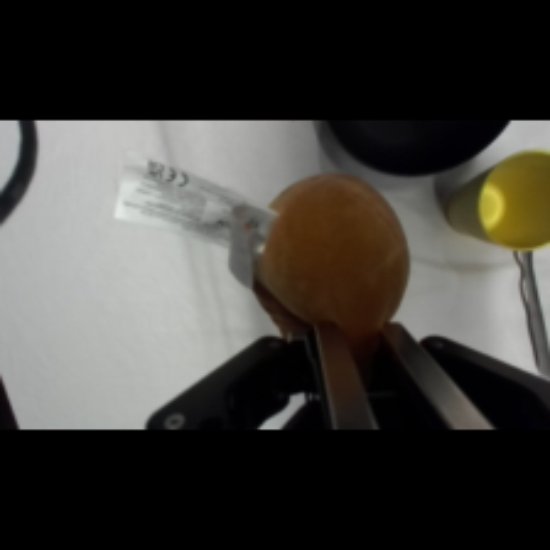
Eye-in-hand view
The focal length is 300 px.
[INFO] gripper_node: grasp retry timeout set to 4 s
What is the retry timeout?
4 s
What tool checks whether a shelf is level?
A spirit level
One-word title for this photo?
Grasp
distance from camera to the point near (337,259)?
0.122 m
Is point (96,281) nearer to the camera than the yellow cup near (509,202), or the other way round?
the yellow cup near (509,202)
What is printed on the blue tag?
The tag is white or clear rather than blue, and it has a CE mark and small print on it.
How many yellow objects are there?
Just one
